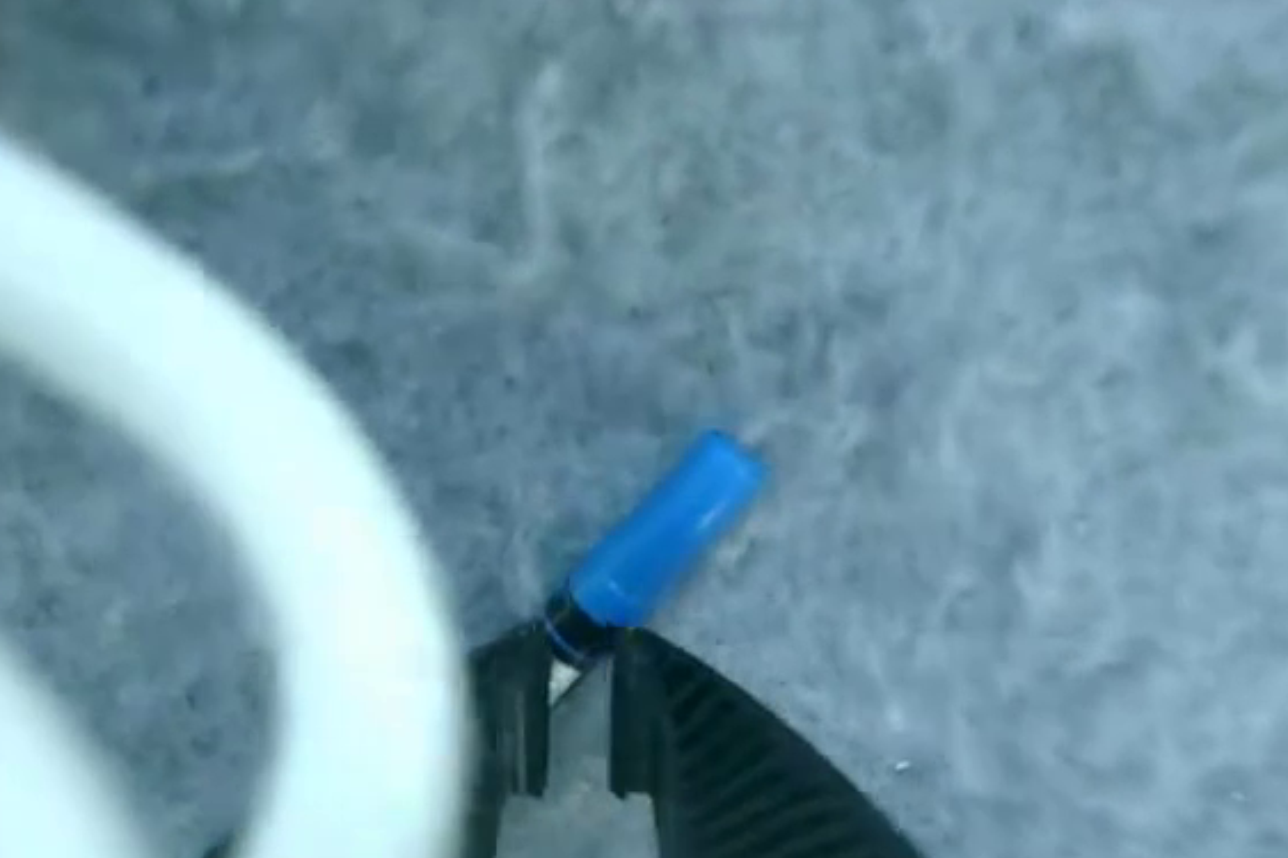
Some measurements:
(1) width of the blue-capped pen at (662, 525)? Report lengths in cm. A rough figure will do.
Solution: roughly 1 cm
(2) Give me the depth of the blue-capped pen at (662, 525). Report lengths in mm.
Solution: 119 mm from the camera.
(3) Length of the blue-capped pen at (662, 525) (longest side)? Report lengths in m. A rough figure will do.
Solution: around 0.03 m
